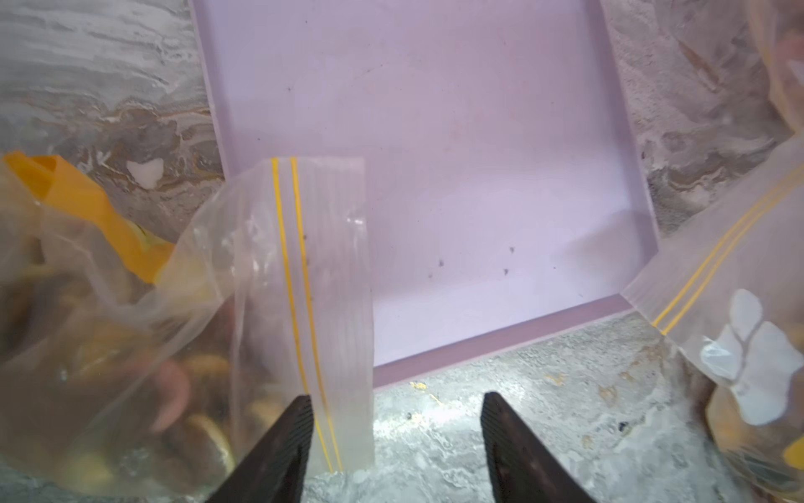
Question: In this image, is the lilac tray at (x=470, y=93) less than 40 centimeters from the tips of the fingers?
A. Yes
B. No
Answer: A

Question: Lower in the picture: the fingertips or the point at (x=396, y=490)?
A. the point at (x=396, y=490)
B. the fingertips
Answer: A

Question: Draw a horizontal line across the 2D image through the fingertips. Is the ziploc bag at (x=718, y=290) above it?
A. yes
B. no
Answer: A

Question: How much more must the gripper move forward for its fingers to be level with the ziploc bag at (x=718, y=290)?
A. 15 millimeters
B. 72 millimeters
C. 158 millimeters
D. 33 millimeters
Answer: B

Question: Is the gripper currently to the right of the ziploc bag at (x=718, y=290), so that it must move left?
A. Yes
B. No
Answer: B

